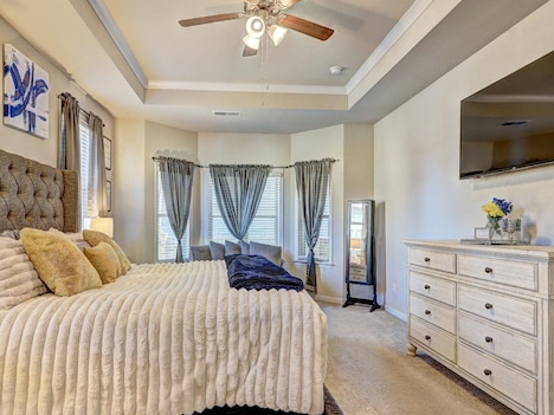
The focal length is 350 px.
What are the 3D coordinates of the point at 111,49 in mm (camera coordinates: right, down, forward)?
(-1482, -1414, 3051)

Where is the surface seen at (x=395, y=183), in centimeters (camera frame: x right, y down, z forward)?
(153, -30, 472)

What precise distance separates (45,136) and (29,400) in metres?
2.33

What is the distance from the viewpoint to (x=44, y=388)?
1.29 m

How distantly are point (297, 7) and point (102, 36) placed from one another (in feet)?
5.29

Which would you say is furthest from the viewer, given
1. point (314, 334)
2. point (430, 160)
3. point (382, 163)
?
point (382, 163)

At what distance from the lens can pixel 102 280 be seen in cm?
205

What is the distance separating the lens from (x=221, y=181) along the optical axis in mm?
5565

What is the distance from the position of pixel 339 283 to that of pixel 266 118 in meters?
2.65

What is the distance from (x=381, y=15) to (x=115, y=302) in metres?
2.98

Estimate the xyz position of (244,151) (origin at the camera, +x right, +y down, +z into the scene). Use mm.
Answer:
(-557, -910, 5751)

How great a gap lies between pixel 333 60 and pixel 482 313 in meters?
2.77

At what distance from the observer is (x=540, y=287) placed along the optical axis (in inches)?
77.5

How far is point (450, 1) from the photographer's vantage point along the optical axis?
100 inches

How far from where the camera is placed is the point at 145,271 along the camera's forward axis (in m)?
2.57

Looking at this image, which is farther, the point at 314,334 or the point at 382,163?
the point at 382,163

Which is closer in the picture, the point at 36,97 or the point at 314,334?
the point at 314,334

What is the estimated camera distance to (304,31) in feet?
8.81

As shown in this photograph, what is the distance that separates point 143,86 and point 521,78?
3685 millimetres

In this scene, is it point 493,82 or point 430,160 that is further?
point 430,160

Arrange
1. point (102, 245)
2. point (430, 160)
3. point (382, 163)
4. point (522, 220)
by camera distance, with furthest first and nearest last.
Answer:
point (382, 163) → point (430, 160) → point (522, 220) → point (102, 245)

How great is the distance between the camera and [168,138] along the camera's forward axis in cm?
519

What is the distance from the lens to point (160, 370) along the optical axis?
1.38 m
